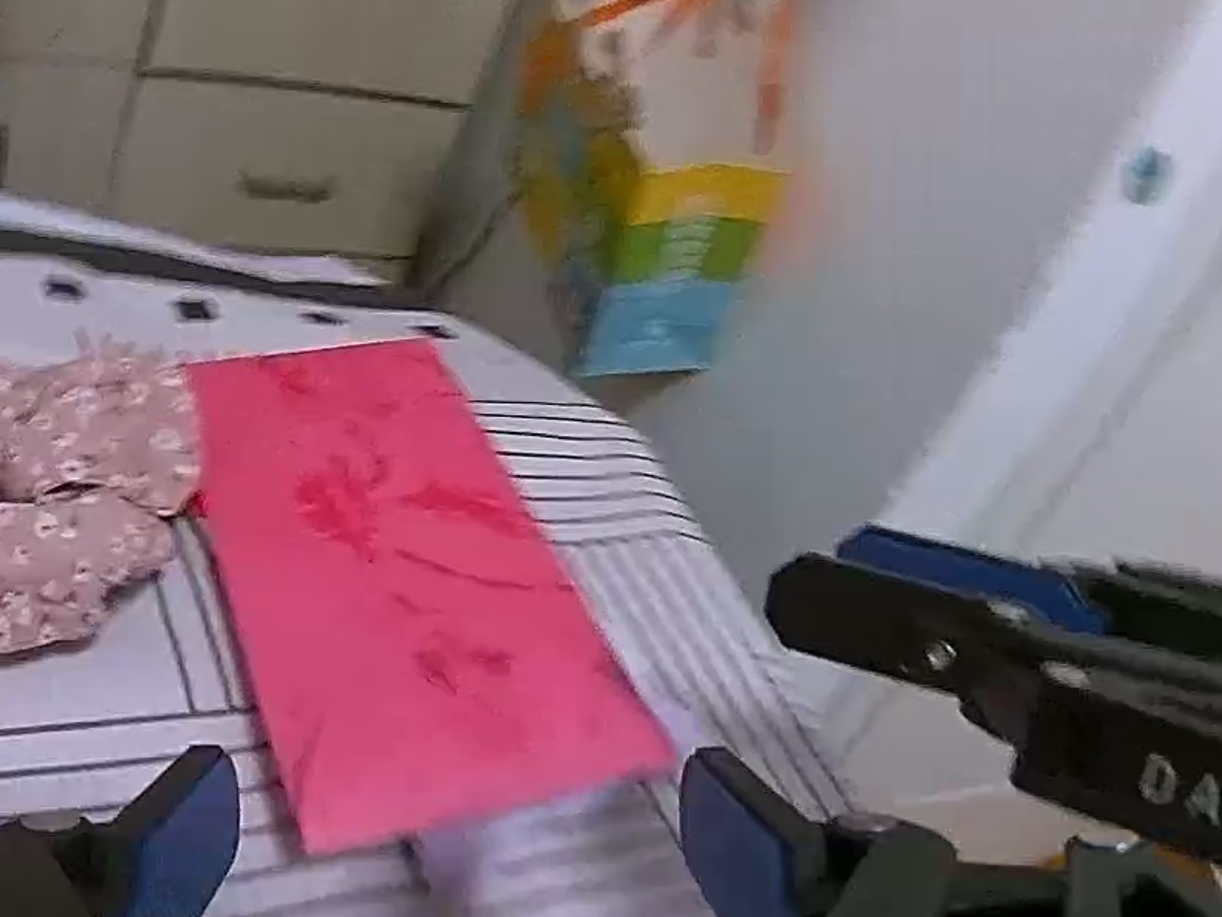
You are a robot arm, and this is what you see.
### Before the grasp: does the red envelope fit within a 0.06 m grip aperture? True or false?
false

### Please estimate how far the red envelope seen at [435, 675] lies from the pink floral cloth seen at [21, 494]. Roughly is fine.
0.11 m

